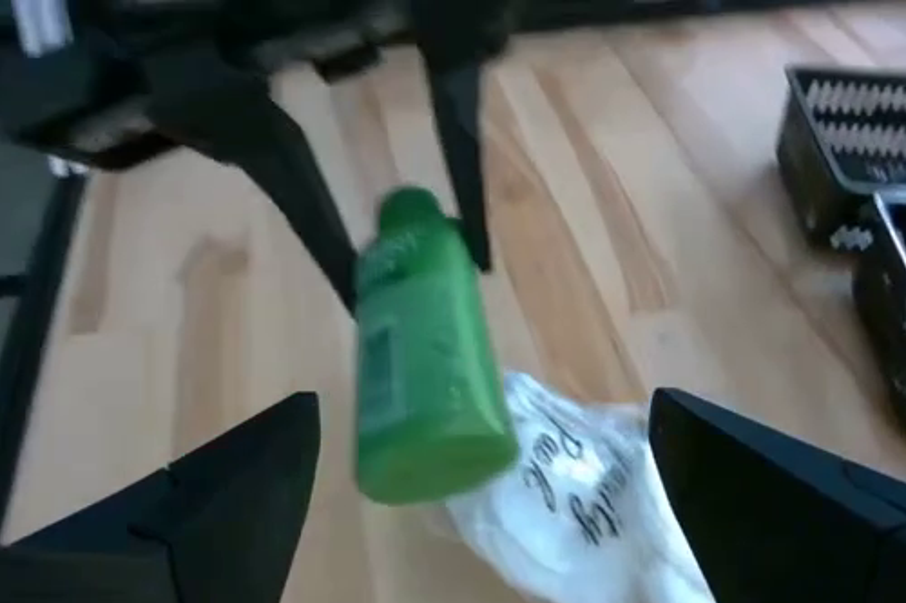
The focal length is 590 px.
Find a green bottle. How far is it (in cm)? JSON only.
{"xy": [435, 435], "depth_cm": 11.9}
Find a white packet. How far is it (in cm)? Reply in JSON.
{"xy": [568, 524], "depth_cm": 20.2}
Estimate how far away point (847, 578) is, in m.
0.06
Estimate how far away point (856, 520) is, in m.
0.06
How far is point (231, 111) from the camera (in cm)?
15.2
